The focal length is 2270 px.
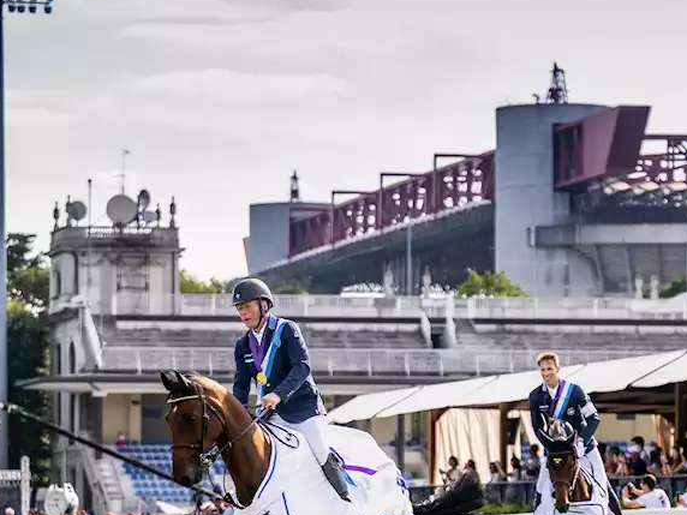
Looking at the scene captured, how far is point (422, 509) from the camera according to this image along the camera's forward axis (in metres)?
18.4

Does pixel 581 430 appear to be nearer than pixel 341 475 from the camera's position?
No

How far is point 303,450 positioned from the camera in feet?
51.7

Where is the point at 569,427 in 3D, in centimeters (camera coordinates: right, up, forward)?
(213, -161, 2139)

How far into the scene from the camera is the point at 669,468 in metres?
41.8

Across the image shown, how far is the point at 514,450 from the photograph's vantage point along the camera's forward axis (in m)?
67.1

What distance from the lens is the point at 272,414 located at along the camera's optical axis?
1565 cm

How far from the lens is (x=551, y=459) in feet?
71.3

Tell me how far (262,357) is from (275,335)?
174mm

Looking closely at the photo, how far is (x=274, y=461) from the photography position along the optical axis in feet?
50.8

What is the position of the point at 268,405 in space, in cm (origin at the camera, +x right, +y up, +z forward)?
(-51, -100, 1536)

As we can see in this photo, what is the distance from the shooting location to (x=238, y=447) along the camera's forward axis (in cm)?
1526

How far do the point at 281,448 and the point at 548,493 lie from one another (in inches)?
277

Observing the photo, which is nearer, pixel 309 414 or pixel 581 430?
pixel 309 414

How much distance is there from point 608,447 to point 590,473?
3119 cm

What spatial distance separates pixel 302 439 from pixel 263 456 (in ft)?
1.46

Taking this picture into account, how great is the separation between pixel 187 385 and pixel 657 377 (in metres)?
27.7

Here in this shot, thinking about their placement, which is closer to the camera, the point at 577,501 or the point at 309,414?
the point at 309,414

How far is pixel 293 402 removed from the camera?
52.2 feet

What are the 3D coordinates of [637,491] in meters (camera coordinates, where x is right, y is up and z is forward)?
(4.95, -3.95, 38.26)

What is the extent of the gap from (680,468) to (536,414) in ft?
65.8
